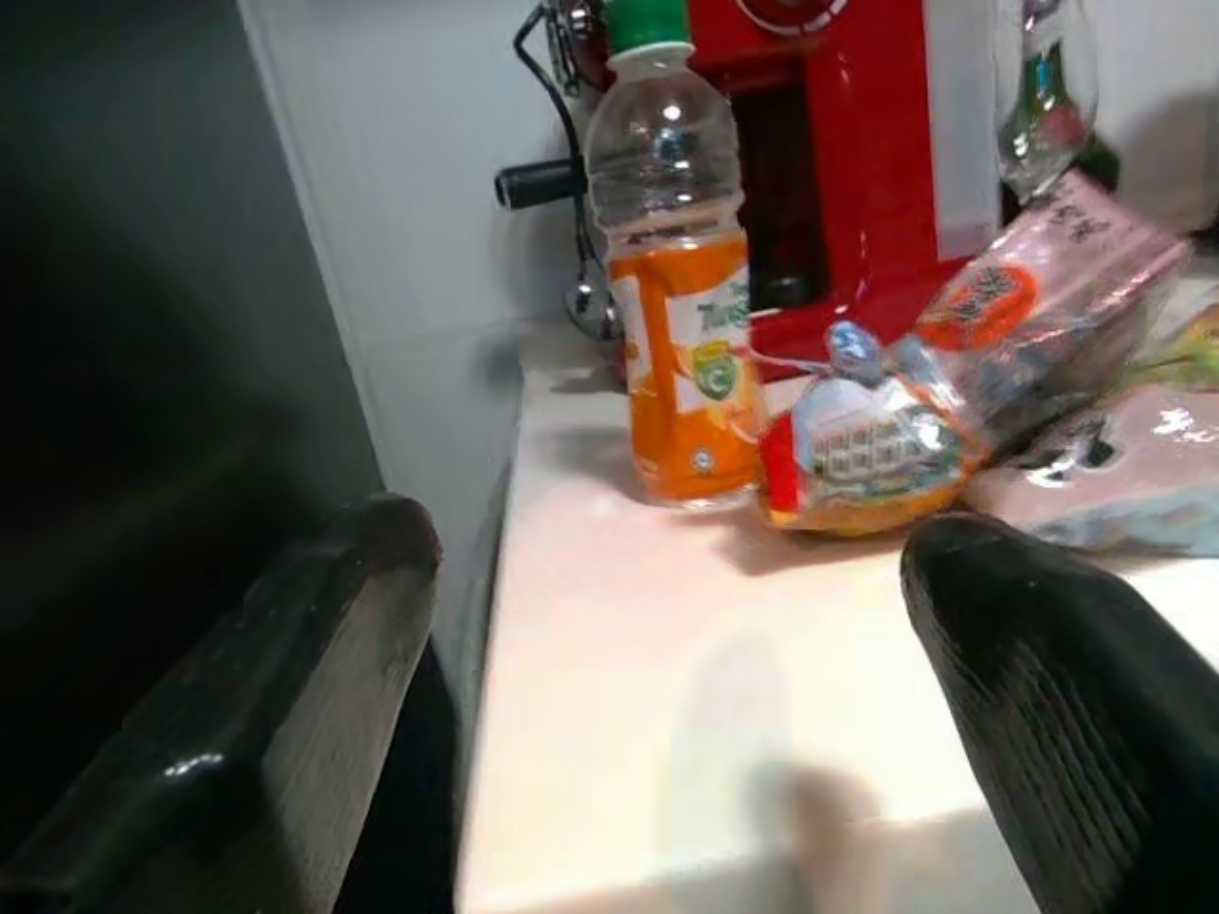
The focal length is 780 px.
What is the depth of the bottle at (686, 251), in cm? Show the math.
Actual size ≈ 5.3 cm
Edge pixels: (605, 259), (747, 245)
Size in the image = √((747 - 605)² + (259 - 245)²) = 143 px
Distance = focal length × actual size / size in the image = 780 × 5.3 / 143 = 28.9 cm
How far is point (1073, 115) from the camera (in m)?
0.552
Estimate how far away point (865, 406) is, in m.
0.222
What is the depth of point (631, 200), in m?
0.275
